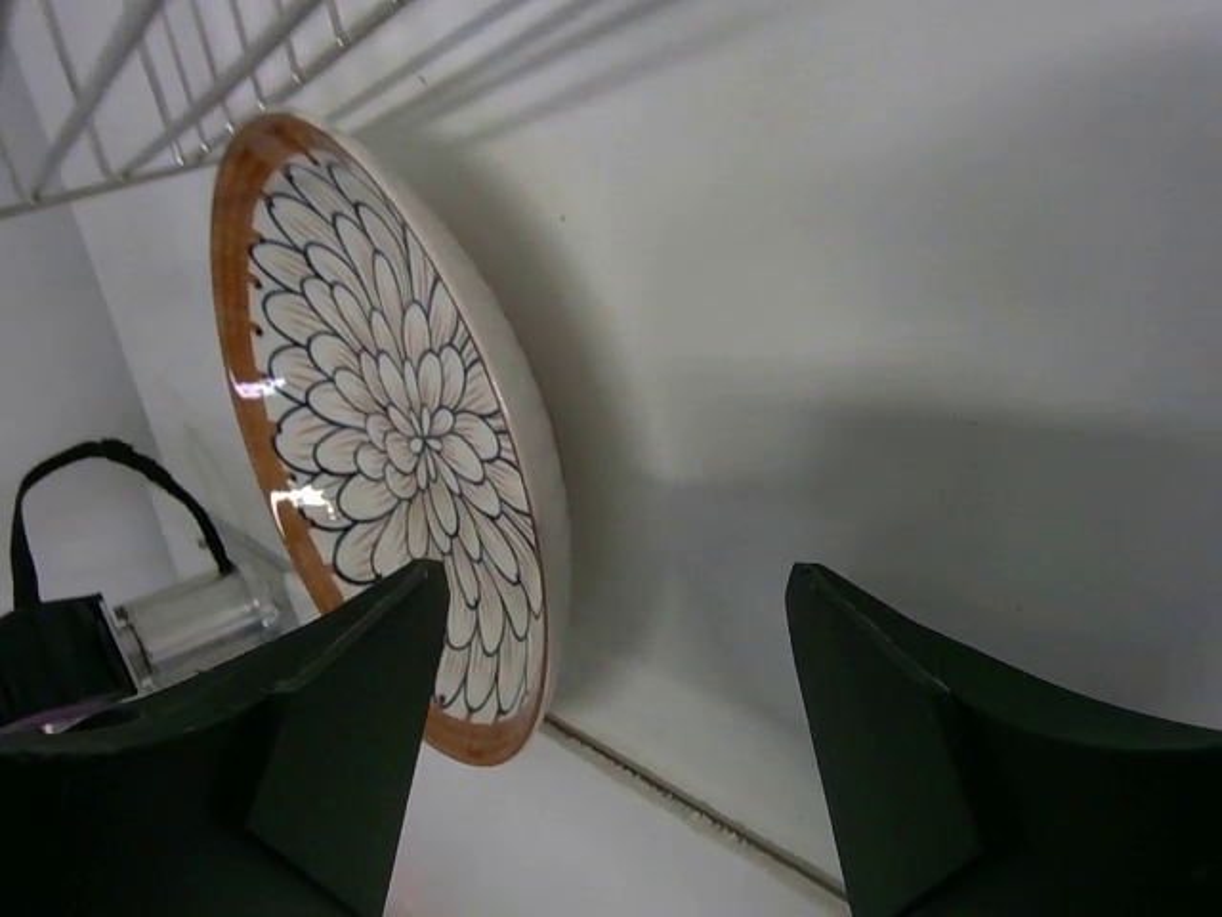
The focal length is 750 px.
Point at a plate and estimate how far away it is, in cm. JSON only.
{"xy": [396, 430], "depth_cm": 26.6}
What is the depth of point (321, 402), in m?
0.30
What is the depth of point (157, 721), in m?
0.07
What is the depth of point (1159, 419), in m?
0.10
